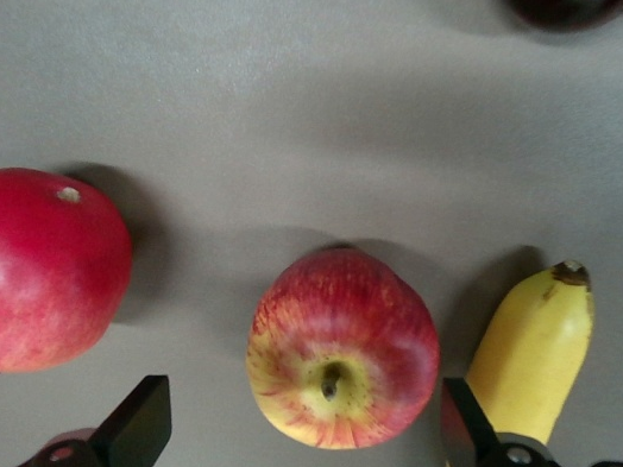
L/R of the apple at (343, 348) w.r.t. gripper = Right.
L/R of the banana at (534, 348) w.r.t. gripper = Right.
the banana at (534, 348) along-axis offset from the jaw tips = 2cm.
